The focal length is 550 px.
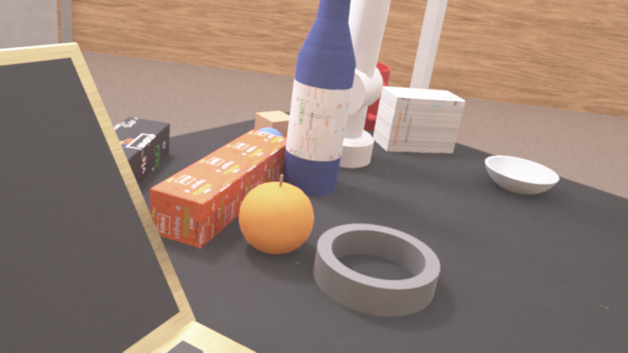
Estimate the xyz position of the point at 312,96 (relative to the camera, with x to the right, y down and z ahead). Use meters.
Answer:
(-0.001, -0.079, 0.543)

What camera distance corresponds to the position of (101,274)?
0.309 meters

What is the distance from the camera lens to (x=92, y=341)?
11.59 inches

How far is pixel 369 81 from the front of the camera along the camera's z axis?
63.6 cm

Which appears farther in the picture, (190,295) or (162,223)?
(162,223)

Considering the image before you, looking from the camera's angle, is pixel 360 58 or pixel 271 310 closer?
pixel 271 310

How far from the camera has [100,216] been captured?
1.042 feet

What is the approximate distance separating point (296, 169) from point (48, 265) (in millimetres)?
318

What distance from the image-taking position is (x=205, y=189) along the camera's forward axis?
46.4 cm

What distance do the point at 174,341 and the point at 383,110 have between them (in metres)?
0.500

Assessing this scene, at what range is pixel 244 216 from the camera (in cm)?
44.4

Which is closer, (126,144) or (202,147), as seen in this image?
(126,144)

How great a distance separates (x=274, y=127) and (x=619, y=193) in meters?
2.366

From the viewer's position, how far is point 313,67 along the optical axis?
533 mm

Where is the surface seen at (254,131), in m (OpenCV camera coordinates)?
(-0.067, -0.051, 0.621)

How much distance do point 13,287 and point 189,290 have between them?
147 mm

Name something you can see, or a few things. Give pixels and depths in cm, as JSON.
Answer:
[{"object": "bowl", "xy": [521, 173], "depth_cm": 71.2}, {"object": "box", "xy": [418, 120], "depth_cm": 74.0}]

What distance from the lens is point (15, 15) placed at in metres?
1.710
